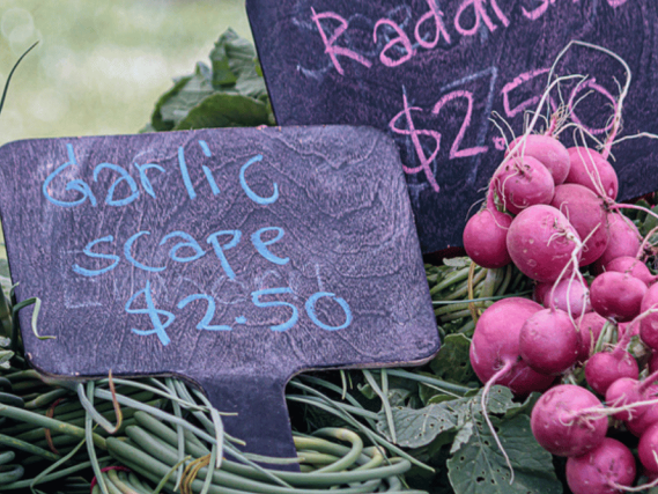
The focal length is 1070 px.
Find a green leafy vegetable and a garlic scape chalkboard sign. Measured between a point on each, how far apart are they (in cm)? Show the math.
Green leafy vegetable: pixel (443, 418), depth ~ 47.0 cm
Garlic scape chalkboard sign: pixel (216, 263), depth ~ 52.6 cm
Gap in the image plane ~ 12.3 cm
Depth gap = 52.6 - 47.0 = 5.6 cm
Straight-line distance = sqrt(gap in the image plane**2 + depth gap**2) = sqrt(12.3**2 + 5.6**2) = 13.5 cm
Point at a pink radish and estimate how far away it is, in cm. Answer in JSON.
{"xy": [504, 347], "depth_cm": 47.3}
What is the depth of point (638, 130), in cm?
59.8
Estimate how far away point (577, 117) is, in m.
0.599
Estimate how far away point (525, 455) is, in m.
0.469
